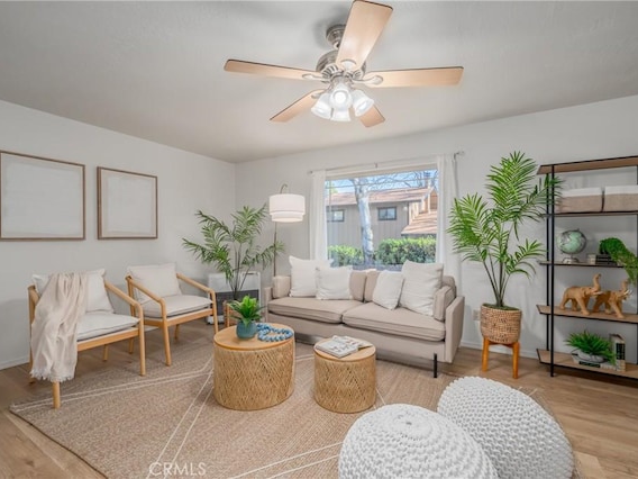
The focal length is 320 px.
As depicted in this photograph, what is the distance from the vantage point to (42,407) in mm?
2241

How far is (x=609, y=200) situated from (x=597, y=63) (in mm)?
1059

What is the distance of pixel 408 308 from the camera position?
10.3 ft

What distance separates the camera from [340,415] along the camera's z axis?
2.16 m

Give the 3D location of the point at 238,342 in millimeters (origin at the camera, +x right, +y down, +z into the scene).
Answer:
(-586, 750, 2324)

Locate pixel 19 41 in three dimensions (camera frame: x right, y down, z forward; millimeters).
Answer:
(-1902, -1259, 2030)

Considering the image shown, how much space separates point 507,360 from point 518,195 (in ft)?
5.29

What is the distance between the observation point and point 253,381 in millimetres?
2200

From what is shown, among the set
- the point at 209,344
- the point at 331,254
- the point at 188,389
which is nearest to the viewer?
the point at 188,389

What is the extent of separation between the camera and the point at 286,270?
4880mm

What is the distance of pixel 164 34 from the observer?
6.46ft

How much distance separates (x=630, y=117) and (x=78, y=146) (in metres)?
5.39

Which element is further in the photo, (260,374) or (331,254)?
(331,254)

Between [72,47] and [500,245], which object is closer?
[72,47]

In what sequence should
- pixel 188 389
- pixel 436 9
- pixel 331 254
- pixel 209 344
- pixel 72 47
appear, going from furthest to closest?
pixel 331 254
pixel 209 344
pixel 188 389
pixel 72 47
pixel 436 9

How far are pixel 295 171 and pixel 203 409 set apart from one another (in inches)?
134

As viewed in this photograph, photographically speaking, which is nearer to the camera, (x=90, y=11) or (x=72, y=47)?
(x=90, y=11)

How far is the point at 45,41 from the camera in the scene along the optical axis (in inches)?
80.1

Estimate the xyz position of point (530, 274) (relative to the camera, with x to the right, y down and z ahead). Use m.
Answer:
(2.14, 0.36, 3.21)

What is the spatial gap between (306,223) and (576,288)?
3.20m

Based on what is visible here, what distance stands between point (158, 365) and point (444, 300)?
2.67m

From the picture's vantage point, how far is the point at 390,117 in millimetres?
3318

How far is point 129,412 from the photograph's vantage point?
219cm
